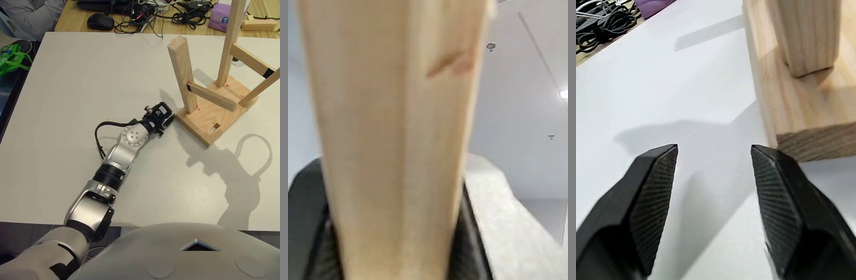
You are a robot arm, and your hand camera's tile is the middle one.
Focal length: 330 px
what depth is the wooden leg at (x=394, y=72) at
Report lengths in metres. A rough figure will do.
That's 0.05 m.
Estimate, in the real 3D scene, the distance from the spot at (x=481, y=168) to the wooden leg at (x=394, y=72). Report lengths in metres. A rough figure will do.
approx 0.04 m
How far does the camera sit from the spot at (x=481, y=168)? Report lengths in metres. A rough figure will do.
0.08 m.
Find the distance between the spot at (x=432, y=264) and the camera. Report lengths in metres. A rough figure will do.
I'd estimate 0.07 m.
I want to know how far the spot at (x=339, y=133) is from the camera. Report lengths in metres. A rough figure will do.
Close to 0.06 m.
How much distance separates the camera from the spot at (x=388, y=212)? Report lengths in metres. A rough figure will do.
0.06 m.
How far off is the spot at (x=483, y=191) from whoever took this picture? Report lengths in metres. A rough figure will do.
The depth is 0.07 m.
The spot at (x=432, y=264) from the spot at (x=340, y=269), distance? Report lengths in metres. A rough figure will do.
~0.02 m
